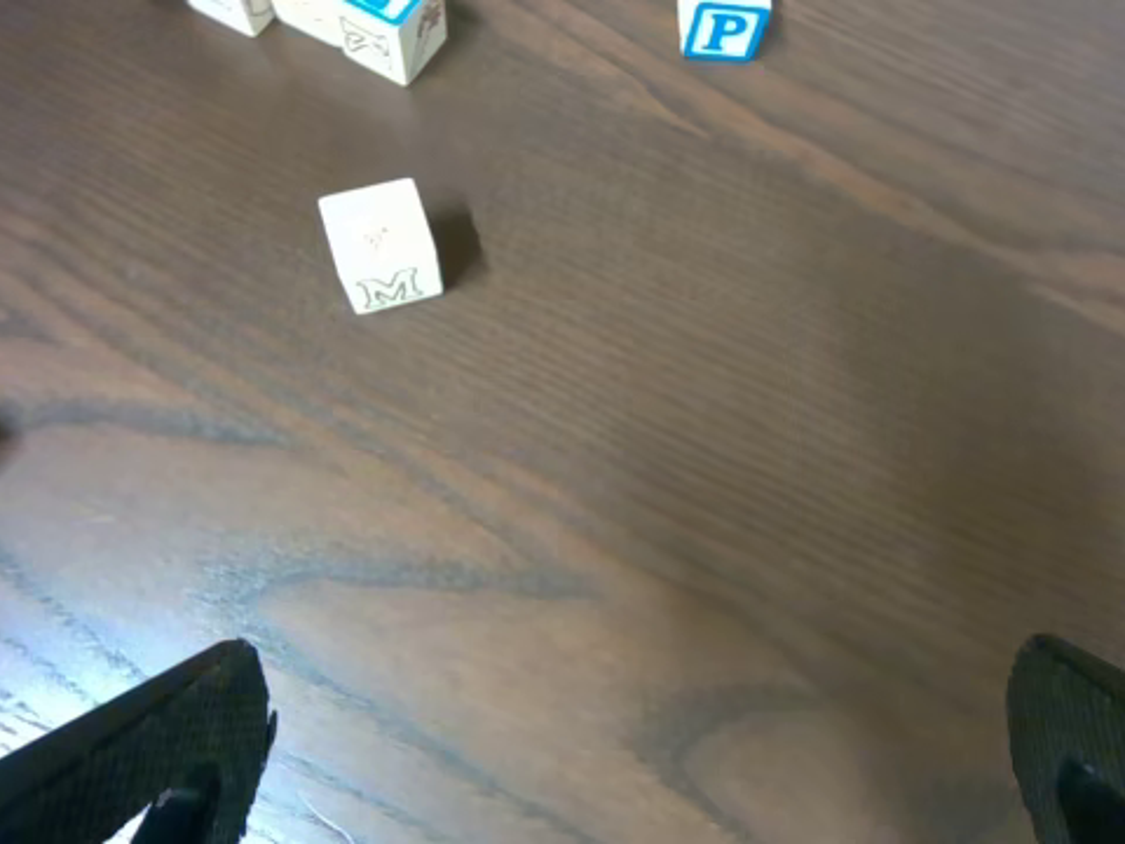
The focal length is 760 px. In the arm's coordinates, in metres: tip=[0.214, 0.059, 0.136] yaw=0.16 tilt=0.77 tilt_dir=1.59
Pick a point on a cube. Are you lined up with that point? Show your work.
Cube: at (394, 55)
Going straight down, the gripper lands at: (560, 690)
Gap right in the picture ≈ -0.070 m
Gap up in the picture ≈ 0.216 m
Picture right, in the arm's axes = (cos(yaw), sin(yaw)) = (cos(0.16), sin(0.16)) = (0.987, 0.159)
Picture up, in the arm's axes = (-sin(yaw), cos(yaw)) = (-0.159, 0.987)
Move = gap right * picture right + gap up * picture up = -0.070 * (0.987, 0.159) + 0.216 * (-0.159, 0.987) = (-0.103, 0.202) m
Target = tip + move = (0.214, 0.059) + (-0.103, 0.202) = (0.111, 0.261) m
Distance to move = sqrt((-0.103)^2 + 0.202^2) = 0.227 m
Lined up (within 0.02 m)? 0.227 >= 0.02, so no
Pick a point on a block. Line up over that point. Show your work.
Block: at (376, 221)
Going straight down, the gripper lands at: (560, 690)
Gap right in the picture ≈ -0.065 m
Gap up in the picture ≈ 0.139 m
Picture right, in the arm's axes = (cos(yaw), sin(yaw)) = (cos(0.16), sin(0.16)) = (0.987, 0.159)
Picture up, in the arm's axes = (-sin(yaw), cos(yaw)) = (-0.159, 0.987)
Move = gap right * picture right + gap up * picture up = -0.065 * (0.987, 0.159) + 0.139 * (-0.159, 0.987) = (-0.086, 0.127) m
Target = tip + move = (0.214, 0.059) + (-0.086, 0.127) = (0.128, 0.186) m
Distance to move = sqrt((-0.086)^2 + 0.127^2) = 0.153 m
Lined up already (within 0.02 m)? 0.153 >= 0.02, so no
